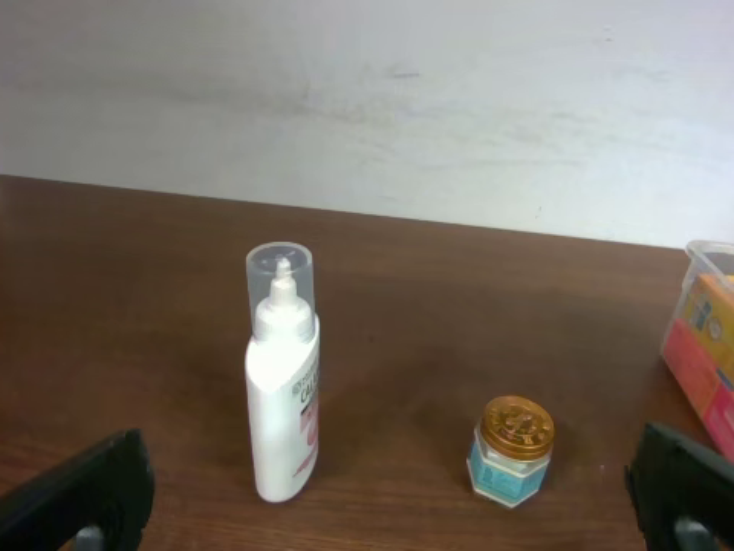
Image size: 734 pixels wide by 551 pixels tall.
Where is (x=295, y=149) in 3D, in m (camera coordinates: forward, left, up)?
(0.620, 0.087, 0.156)

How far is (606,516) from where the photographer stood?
10.76 inches

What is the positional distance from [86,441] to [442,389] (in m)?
0.232

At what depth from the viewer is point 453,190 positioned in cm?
62.0

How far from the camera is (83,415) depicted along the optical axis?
1.063 ft

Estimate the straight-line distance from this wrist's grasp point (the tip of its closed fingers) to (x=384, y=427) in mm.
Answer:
241

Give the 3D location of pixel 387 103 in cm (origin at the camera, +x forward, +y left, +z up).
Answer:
(57.9, -2.5, 20.1)

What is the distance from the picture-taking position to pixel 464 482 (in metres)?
0.292

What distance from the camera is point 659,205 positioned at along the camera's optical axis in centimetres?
59.6

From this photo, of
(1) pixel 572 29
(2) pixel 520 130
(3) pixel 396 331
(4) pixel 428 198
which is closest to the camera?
(3) pixel 396 331

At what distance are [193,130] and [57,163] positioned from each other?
19.8cm

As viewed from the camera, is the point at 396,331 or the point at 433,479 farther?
the point at 396,331

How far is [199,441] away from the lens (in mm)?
310

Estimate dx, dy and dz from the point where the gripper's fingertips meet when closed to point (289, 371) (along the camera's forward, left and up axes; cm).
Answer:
(13.8, 4.0, -1.1)

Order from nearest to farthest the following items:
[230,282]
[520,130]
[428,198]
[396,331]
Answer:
[396,331]
[230,282]
[520,130]
[428,198]

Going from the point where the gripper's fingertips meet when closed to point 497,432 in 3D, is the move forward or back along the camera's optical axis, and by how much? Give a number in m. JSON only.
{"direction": "forward", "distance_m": 0.170}

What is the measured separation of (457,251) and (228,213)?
0.283 metres

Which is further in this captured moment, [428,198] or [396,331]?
[428,198]

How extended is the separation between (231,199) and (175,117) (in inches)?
4.66

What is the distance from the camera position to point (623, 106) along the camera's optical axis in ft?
1.791

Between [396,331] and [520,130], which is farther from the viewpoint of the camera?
[520,130]

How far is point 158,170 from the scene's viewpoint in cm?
65.6

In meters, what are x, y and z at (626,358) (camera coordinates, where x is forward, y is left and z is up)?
(0.408, -0.220, -0.071)

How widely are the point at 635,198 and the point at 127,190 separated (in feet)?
2.124

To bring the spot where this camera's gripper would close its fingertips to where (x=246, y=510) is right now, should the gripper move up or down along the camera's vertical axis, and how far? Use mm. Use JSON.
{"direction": "down", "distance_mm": 93}

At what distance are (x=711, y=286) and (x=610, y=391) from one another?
0.106 m

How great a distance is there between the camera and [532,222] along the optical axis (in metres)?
0.628
